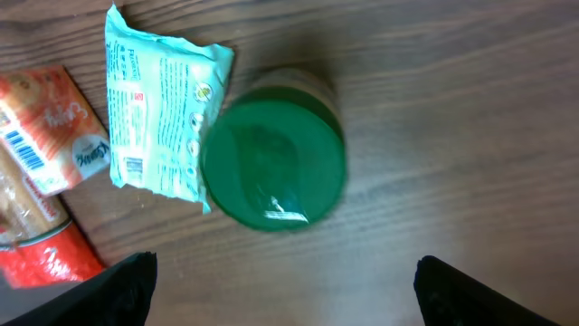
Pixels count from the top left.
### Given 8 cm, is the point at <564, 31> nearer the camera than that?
nope

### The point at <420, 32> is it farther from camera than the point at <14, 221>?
nope

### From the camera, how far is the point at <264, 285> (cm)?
27.8

